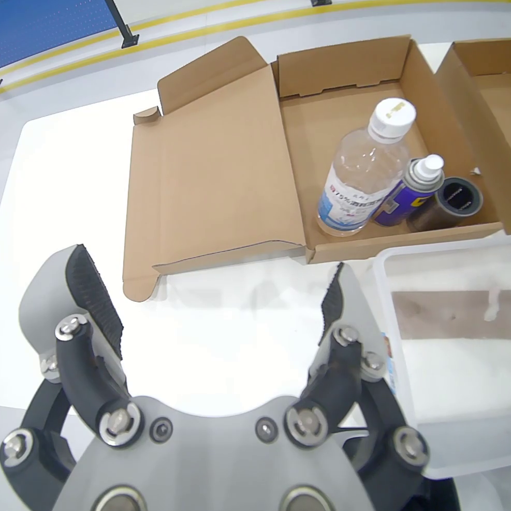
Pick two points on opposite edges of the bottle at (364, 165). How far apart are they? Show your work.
Real span ~ 6.4 cm
Edges: (336, 152), (397, 181)
Apparent span = sqrt((397 - 336)**2 + (181 - 152)**2) = 68 px
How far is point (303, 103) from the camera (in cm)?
41.8
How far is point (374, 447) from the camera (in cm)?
7.0
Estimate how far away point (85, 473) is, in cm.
5.1
